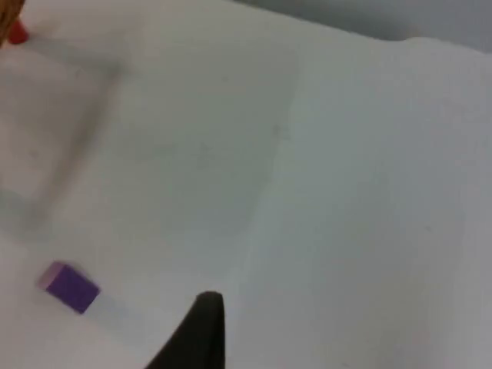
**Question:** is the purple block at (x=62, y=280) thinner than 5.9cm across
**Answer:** Yes

